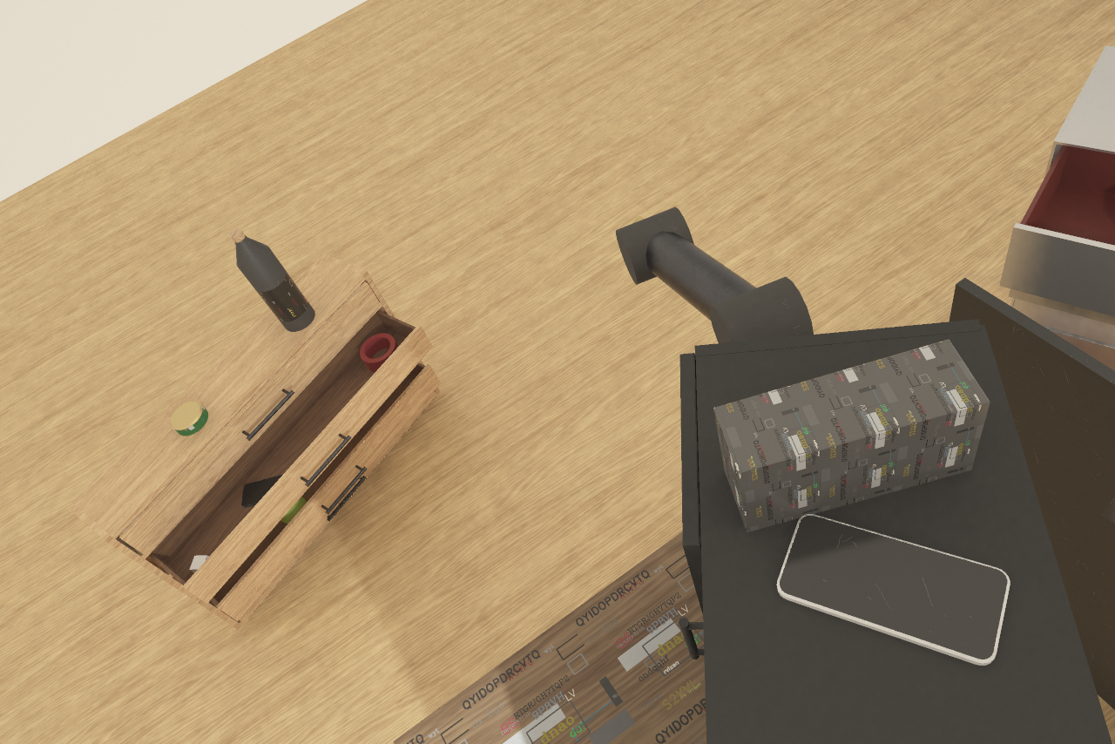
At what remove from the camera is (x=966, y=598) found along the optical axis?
1.915 feet

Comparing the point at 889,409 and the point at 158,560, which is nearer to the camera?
the point at 889,409

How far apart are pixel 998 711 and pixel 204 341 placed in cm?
303.6

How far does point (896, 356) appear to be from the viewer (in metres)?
0.616

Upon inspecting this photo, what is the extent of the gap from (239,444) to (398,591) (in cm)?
58.2

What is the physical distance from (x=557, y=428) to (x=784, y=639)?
185.2 centimetres

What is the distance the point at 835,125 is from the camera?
295.2 centimetres

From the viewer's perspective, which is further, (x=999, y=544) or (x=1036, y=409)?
(x=1036, y=409)

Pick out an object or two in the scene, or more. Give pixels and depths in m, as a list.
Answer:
- box (851, 435): 0.586 m

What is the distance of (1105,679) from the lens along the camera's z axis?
5.386 ft

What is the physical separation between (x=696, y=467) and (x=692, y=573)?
0.092 meters

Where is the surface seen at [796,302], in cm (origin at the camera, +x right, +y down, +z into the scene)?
(27.2, -7.9, 93.9)

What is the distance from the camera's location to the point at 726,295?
0.999 metres

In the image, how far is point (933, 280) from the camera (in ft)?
7.998

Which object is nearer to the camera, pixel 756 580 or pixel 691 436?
pixel 756 580

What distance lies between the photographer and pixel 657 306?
2.643 meters

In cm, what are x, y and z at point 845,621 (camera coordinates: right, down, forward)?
(21.0, 18.2, 60.3)

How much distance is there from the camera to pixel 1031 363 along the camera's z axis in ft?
4.249
